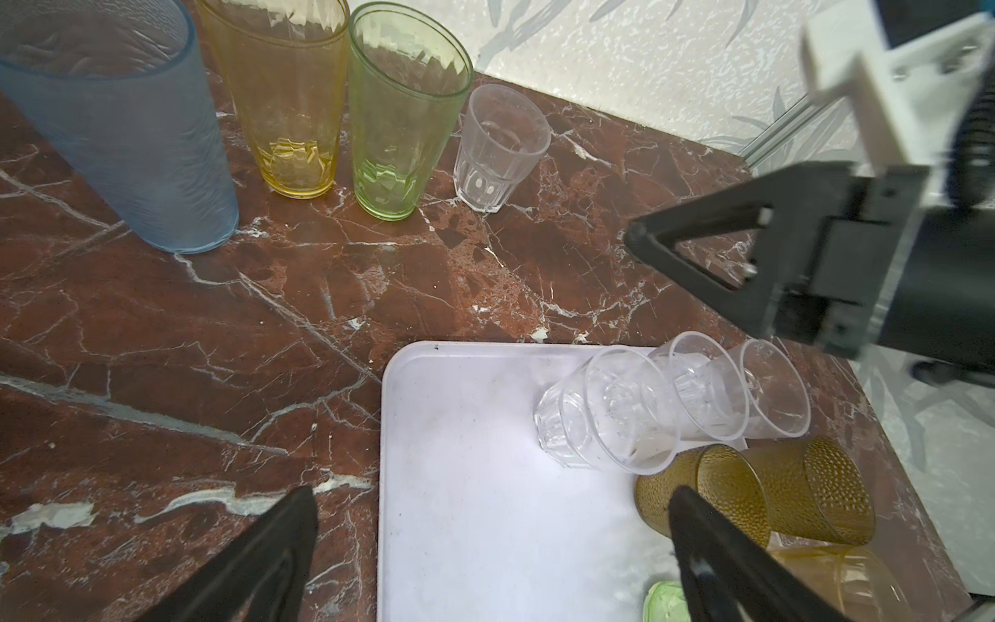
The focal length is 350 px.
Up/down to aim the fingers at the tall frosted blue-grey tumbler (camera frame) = up
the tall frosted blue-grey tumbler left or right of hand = left
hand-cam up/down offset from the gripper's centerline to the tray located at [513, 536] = down: 17.7 centimeters
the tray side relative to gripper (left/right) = right
